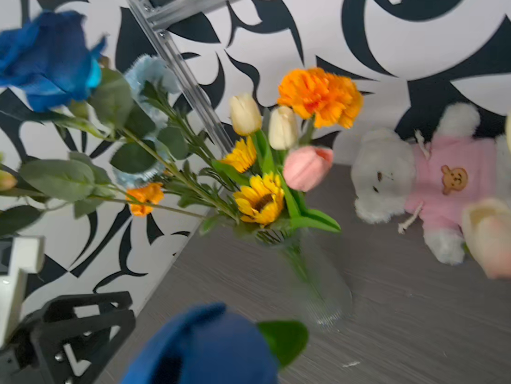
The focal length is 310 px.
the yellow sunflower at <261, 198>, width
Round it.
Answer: about 2 inches
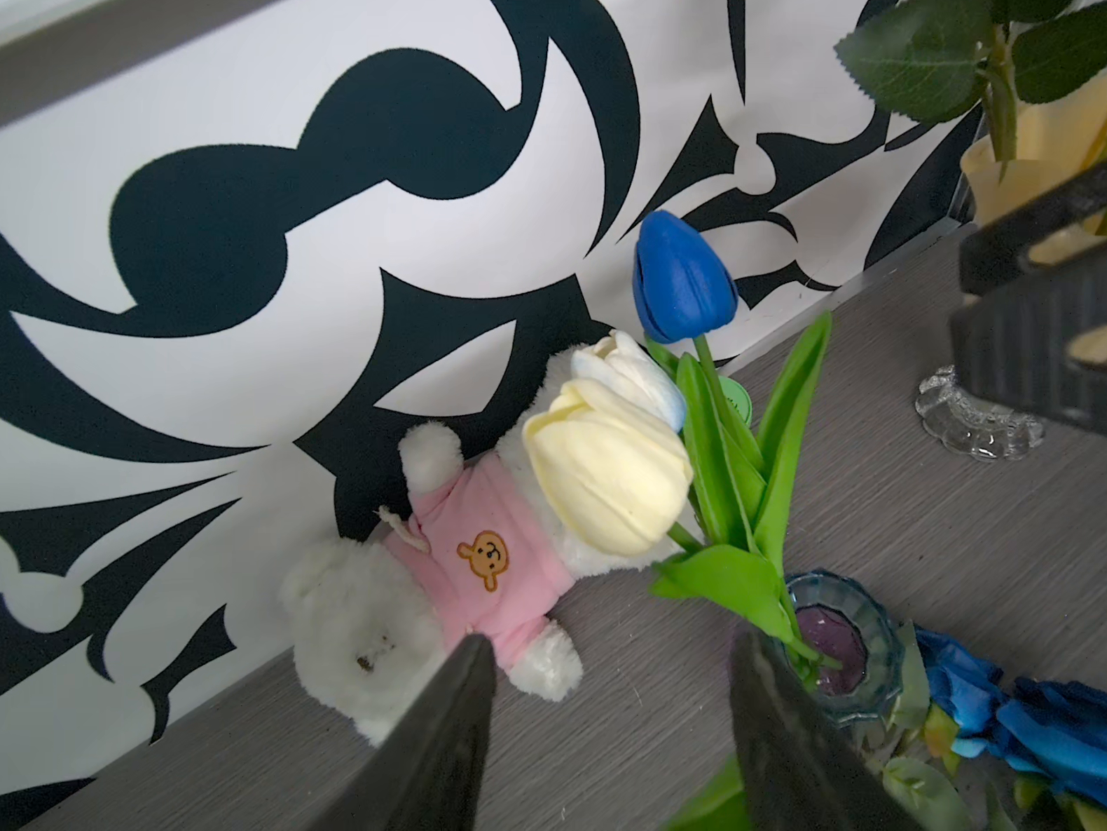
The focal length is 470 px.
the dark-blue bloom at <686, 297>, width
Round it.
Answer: about 1 inch
